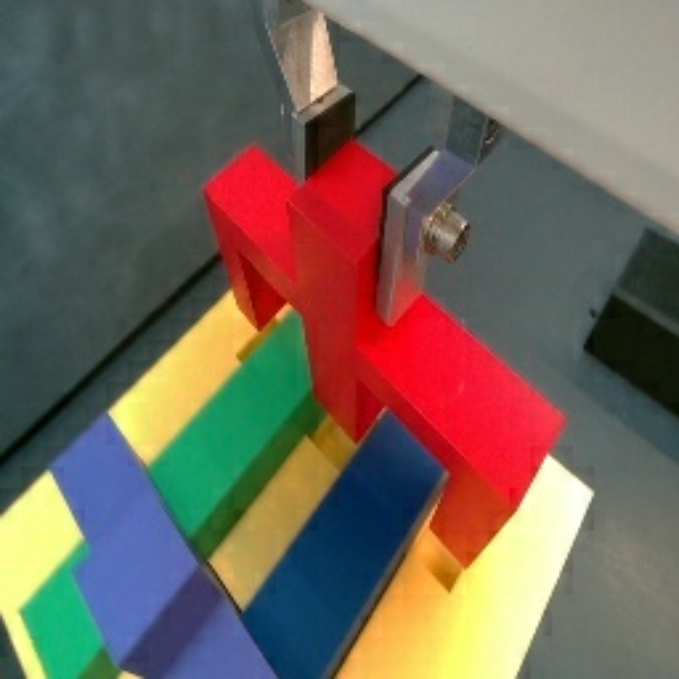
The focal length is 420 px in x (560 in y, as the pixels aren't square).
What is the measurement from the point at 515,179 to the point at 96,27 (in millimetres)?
382

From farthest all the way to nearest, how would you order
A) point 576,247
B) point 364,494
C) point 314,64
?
point 576,247 > point 364,494 > point 314,64

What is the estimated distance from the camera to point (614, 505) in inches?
10.32

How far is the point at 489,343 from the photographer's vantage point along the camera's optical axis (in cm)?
32.3

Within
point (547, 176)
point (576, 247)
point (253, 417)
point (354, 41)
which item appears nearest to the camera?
point (253, 417)

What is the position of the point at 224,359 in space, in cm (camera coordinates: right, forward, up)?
(-6.7, 26.1, -0.8)

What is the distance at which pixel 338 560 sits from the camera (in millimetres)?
176

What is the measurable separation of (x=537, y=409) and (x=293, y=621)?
4.36 inches

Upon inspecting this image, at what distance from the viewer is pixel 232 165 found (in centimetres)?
18.6

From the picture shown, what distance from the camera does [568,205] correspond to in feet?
1.279

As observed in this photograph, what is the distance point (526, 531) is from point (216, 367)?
0.186m

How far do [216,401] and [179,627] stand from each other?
0.089 meters

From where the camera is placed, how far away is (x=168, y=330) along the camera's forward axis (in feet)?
1.130

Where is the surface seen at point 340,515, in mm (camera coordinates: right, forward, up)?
(4, 185, -58)

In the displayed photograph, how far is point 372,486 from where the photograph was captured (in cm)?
19.1

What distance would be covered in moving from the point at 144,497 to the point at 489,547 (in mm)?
158

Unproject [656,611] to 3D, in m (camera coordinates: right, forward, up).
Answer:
(0.184, 0.234, -0.115)

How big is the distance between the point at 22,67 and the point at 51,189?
65 mm

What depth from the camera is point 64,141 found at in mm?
309

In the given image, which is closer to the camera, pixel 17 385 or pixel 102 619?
pixel 102 619

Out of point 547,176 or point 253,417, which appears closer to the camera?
point 253,417

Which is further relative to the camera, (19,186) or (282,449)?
(19,186)

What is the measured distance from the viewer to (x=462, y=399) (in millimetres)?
134
